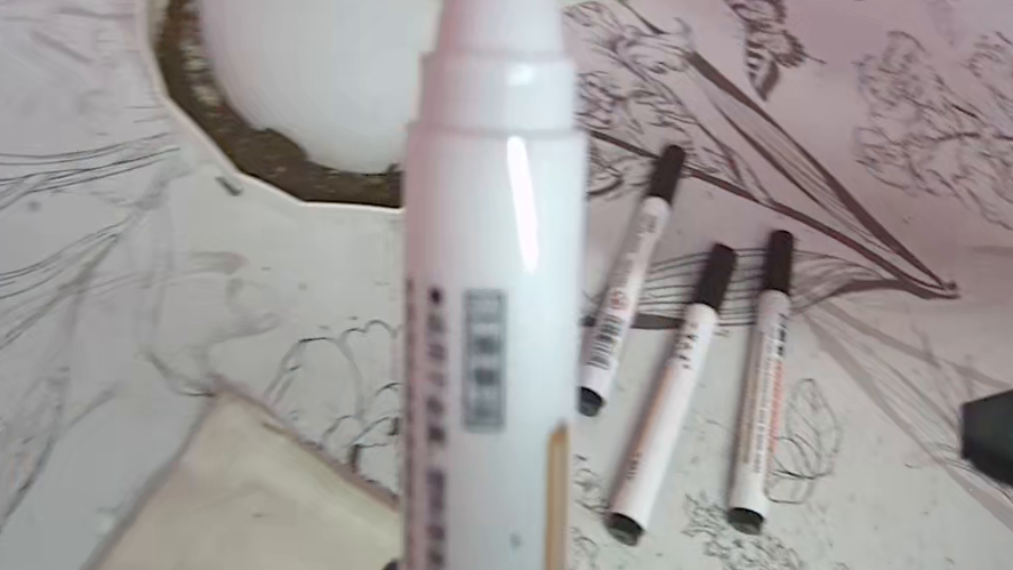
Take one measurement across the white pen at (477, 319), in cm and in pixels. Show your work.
Physical size: about 1.3 cm
Opposite edges: (406, 317), (578, 324)
Size in pixels = sqrt((578 - 406)^2 + (324 - 317)^2) = 172 px
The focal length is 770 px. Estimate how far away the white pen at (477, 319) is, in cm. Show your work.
Distance from the camera = focal length * physical size / size in pixels = 770 * 1.3 / 172 = 5.8 cm
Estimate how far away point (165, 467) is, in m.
0.253
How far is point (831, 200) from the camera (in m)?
0.423
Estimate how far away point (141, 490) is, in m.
0.248
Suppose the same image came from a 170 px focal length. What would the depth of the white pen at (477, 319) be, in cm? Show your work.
Distance from the camera = focal length * physical size / size in pixels = 170 * 1.3 / 172 = 1.3 cm
